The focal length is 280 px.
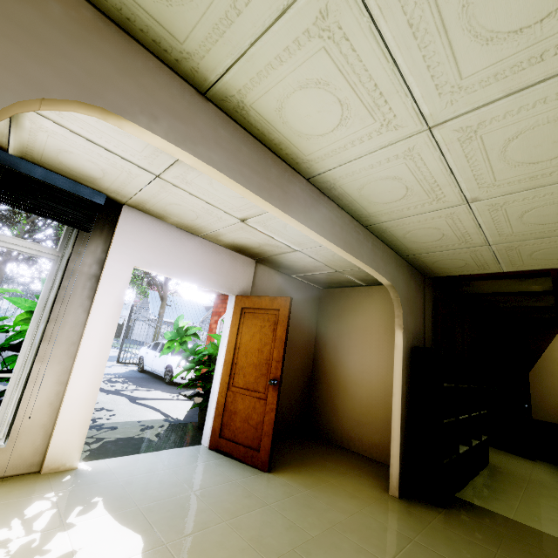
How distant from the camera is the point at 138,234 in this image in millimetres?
3320

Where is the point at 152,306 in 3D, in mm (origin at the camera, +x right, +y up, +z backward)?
(-14848, -3215, -32656)

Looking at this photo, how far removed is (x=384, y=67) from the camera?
1.38 m

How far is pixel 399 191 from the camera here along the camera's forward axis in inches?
91.7

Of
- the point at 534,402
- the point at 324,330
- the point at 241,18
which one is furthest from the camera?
the point at 534,402

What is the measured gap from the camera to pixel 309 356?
5.47m

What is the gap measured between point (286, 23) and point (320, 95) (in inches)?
15.6

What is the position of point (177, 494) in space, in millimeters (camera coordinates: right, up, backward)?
(-925, -1965, -2541)

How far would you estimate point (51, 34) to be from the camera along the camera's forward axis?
1.16 metres

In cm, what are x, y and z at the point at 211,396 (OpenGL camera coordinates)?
(-97, -168, -400)

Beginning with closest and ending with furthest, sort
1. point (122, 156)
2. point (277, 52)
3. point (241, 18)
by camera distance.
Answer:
point (241, 18) → point (277, 52) → point (122, 156)

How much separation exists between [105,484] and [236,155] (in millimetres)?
3064

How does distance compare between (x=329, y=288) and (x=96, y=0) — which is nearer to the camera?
(x=96, y=0)

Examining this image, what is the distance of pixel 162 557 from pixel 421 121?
317 centimetres

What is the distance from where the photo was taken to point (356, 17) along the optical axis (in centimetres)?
119

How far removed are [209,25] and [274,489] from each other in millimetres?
3734

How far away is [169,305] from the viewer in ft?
113

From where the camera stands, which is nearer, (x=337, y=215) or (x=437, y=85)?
(x=437, y=85)

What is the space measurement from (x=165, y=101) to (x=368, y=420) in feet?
15.8

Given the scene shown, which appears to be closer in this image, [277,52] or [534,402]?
[277,52]

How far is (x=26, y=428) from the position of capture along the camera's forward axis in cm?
254

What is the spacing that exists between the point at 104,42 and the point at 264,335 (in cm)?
320

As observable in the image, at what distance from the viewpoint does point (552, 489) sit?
4.06m
